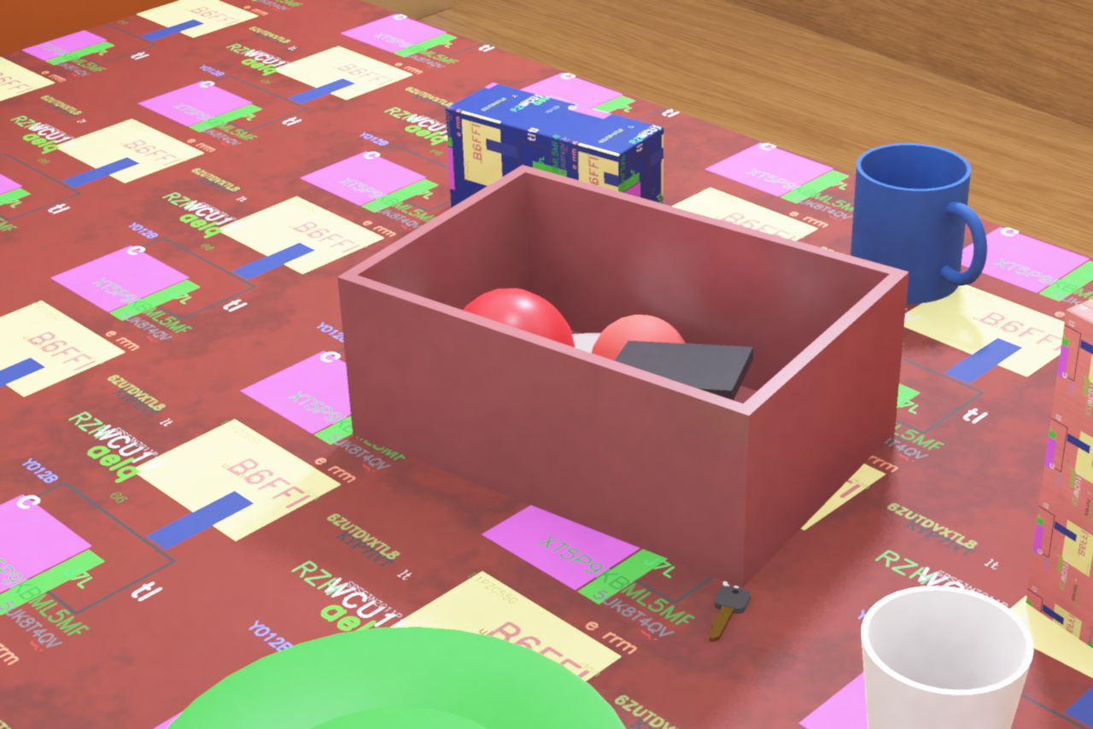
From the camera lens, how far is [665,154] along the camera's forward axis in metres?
1.594

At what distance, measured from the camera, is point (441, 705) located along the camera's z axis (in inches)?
38.58

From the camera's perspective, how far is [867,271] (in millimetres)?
1153

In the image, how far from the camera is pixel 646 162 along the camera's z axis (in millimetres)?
1416

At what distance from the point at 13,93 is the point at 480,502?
33.13 inches

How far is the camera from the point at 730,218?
148.4 cm

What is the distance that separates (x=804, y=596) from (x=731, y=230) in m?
0.266

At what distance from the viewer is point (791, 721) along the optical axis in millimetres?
969

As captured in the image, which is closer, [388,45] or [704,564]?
[704,564]

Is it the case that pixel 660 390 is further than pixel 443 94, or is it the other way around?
pixel 443 94

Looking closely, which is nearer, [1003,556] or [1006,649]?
[1006,649]

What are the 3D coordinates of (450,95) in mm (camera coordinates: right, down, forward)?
(-91, -254, 1723)

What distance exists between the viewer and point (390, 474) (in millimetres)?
1180

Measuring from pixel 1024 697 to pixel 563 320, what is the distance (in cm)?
37.4

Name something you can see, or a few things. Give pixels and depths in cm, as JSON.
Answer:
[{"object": "key", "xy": [727, 606], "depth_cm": 104.8}]

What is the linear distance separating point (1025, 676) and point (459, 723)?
0.977ft

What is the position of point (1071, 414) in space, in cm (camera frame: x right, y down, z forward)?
(27.9, 2.7, 97.0)

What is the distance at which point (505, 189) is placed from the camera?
4.177ft
